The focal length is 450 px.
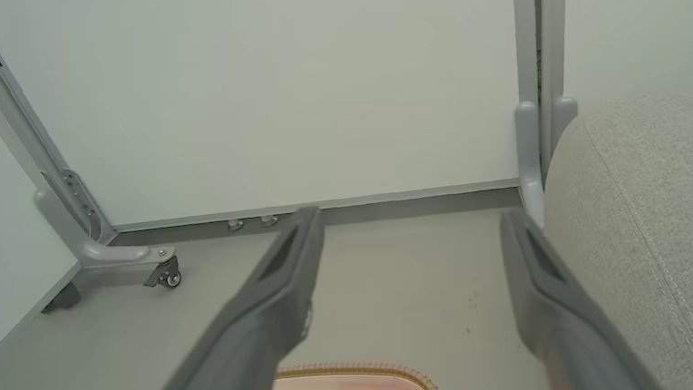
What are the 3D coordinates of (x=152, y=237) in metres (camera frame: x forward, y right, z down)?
(1.138, -0.468, 0.103)

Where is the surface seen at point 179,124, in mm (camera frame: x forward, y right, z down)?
(922, -331, -140)

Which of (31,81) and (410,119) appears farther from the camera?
(31,81)

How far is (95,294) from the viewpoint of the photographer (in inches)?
40.94

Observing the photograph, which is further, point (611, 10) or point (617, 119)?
point (611, 10)

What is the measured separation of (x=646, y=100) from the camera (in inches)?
17.34

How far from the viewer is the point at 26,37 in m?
0.873

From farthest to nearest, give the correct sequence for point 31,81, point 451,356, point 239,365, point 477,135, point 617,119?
point 31,81 → point 477,135 → point 451,356 → point 617,119 → point 239,365

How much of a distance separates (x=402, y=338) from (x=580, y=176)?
1.293 ft

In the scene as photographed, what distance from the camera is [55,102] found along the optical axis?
944 millimetres

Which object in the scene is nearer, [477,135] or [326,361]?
[326,361]

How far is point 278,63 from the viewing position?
814mm

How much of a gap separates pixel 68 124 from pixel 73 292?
14.39 inches

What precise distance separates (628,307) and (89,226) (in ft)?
3.533

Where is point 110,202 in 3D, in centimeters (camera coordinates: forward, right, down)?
(107.0, -53.5, 1.8)

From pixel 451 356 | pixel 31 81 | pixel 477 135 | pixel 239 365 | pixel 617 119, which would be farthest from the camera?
pixel 31 81

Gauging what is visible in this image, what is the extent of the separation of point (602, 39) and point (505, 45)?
156mm

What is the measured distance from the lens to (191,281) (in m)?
0.981

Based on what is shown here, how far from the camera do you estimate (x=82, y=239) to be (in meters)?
0.977

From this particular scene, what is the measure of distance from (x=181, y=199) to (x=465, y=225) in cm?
62.2

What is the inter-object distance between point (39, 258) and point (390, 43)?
0.783 m

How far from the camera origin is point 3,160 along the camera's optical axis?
862 millimetres

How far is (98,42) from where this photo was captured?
33.53 inches
